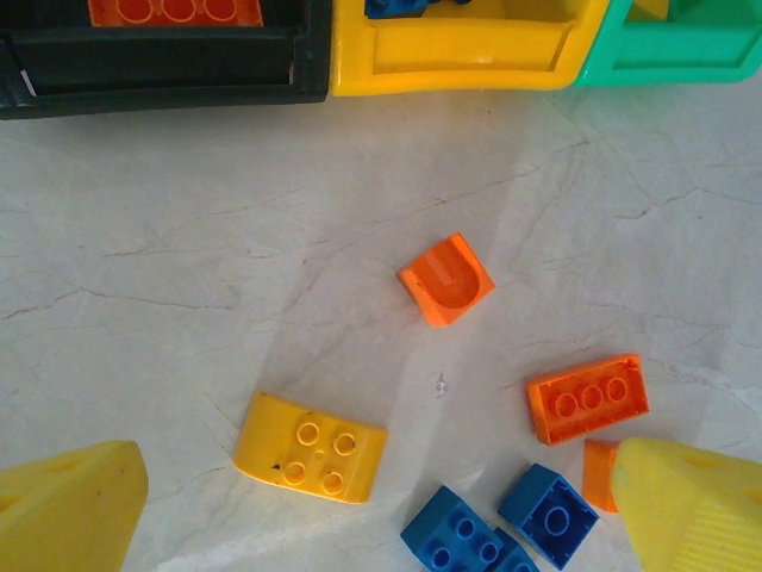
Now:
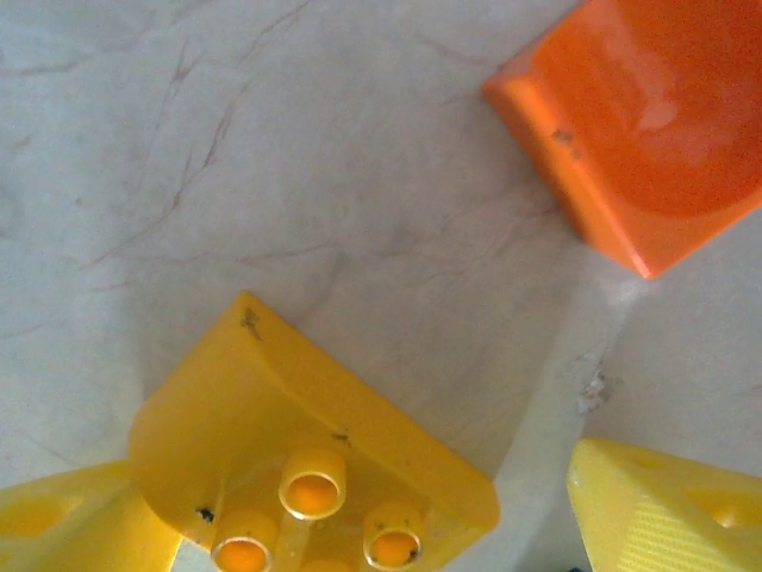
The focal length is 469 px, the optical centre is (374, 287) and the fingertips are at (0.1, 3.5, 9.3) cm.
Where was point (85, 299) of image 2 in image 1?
[251, 336]
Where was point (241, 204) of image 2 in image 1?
[316, 303]
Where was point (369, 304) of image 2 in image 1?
[357, 344]
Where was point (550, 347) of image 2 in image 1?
[423, 366]
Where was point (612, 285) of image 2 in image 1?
[441, 341]
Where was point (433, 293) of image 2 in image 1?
[380, 341]
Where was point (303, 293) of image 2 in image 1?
[334, 338]
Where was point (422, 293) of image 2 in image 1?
[376, 341]
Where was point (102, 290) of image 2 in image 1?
[260, 332]
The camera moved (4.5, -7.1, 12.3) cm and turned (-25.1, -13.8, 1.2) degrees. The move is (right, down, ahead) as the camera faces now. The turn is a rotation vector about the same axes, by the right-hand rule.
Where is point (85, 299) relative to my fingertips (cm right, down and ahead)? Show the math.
Match in image 1: (251, 336)
Lens distortion: small
Corrected for the turn = (251, 336) rotated by (25.1, 13.8, -1.2) degrees = (364, 127)
Disparity in x = 364 - 85 = 279 px
Pixels from centre = 364 - 374 = -10 px
Depth = (focal length * move right - pixels from centre * move ahead) / disparity = (469 * 4.5 - (-10) * 12.3) / 279 = (2110.5 - (-123)) / 279 = 2233.5 / 279 = 8.0 cm
Right of the camera = (x - centre x) * depth / focal length = (85 - 374) * 8.0 / 469 = -4.9 cm
Down from the camera = (y - centre y) * depth / focal length = (299 - 287) * 8.0 / 469 = 0.2 cm
From the fingertips = (right, down, depth) - fingertips = (-4.9, 0.2, 8.0) - (0.1, 3.5, 9.3) = (-5.0, -3.3, -1.3) cm
Would the fingertips close on that exact spot? no
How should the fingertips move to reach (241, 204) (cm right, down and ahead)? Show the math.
Match in image 1: (316, 303)
Lens distortion: small
Corrected for the turn = (316, 303) rotated by (25.1, 13.8, -1.2) degrees = (429, 86)
Disparity in x = 429 - 241 = 188 px
Pixels from centre = 429 - 374 = 55 px
Depth = (focal length * move right - pixels from centre * move ahead) / disparity = (469 * 4.5 - 55 * 12.3) / 188 = (2110.5 - 676.5) / 188 = 1434 / 188 = 7.6 cm
Right of the camera = (x - centre x) * depth / focal length = (241 - 374) * 7.6 / 469 = -2.2 cm
Down from the camera = (y - centre y) * depth / focal length = (204 - 287) * 7.6 / 469 = -1.3 cm
From the fingertips = (right, down, depth) - fingertips = (-2.2, -1.3, 7.6) - (0.1, 3.5, 9.3) = (-2.3, -4.8, -1.7) cm
Would the fingertips close on that exact spot? no
